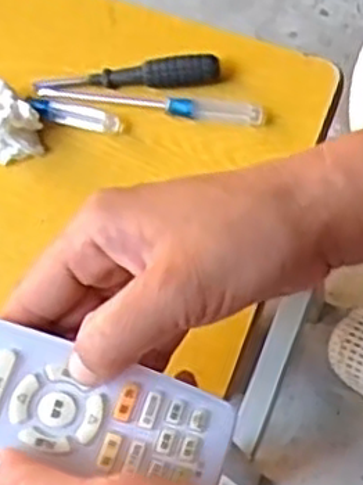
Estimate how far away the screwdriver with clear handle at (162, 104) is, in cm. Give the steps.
Edges: (38, 91), (267, 116)
Physical span across the view ≈ 12.5 cm
Span in the image = √((267 − 38)² + (116 − 91)²) = 230 px
Focal length ≈ 820 px
Distance = focal length × physical span ÷ span in the image = 820 × 12.5 ÷ 230 = 44.6 cm
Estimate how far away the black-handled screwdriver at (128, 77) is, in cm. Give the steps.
Edges: (35, 83), (221, 69)
Physical span across the view ≈ 10.2 cm
Span in the image = √((221 − 35)² + (83 − 69)²) = 187 px
Distance = focal length × physical span ÷ span in the image = 820 × 10.2 ÷ 187 = 44.7 cm
